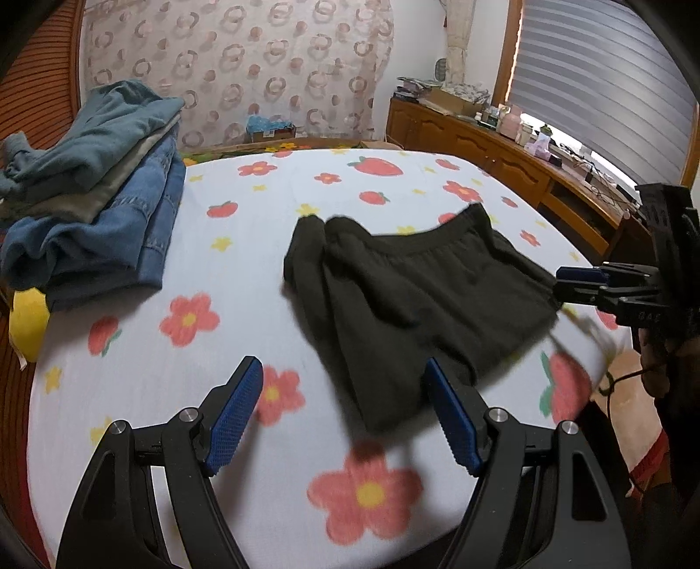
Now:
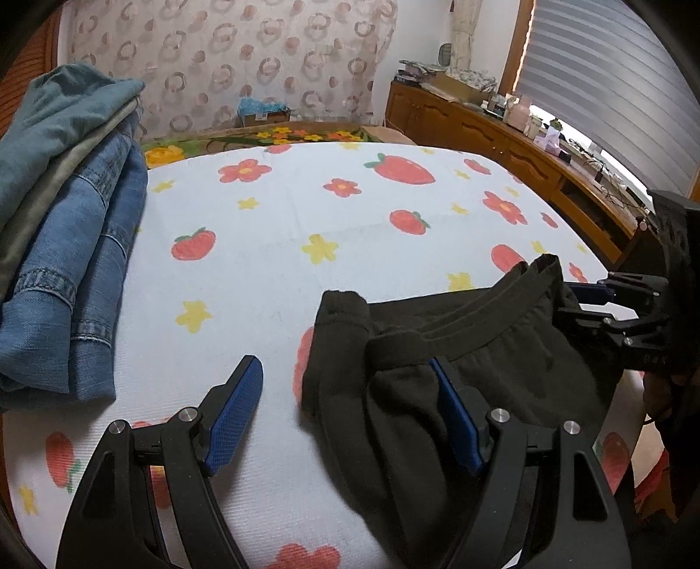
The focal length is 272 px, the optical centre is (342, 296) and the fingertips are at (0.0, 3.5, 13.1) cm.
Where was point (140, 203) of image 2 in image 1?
[181, 186]
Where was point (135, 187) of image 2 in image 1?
[179, 174]
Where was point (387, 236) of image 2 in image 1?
[355, 205]
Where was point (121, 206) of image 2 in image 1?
[171, 185]
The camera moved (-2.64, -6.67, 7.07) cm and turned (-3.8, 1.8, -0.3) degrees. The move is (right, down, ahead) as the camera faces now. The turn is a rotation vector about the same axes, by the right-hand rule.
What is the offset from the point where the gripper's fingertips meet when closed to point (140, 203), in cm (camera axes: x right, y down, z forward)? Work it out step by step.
Same point in image 1: (181, 186)
Lens distortion: too large to triangulate
Depth ≈ 16.0 cm
Right of the camera ≈ -15.9 cm
Down from the camera ≈ -7.3 cm
Offset = (right, down, depth) − fingertips = (-15.9, -7.3, 16.0) − (0.0, 3.5, 13.1) = (-15.9, -10.8, 2.9) cm
Between the fingers? no
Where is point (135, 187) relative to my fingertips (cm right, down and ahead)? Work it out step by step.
Same point in image 1: (179, 174)
Lens distortion: too large to triangulate
Depth ≈ 15.5 cm
Right of the camera ≈ -16.3 cm
Down from the camera ≈ -8.6 cm
Offset = (right, down, depth) − fingertips = (-16.3, -8.6, 15.5) − (0.0, 3.5, 13.1) = (-16.3, -12.1, 2.4) cm
Between the fingers? no
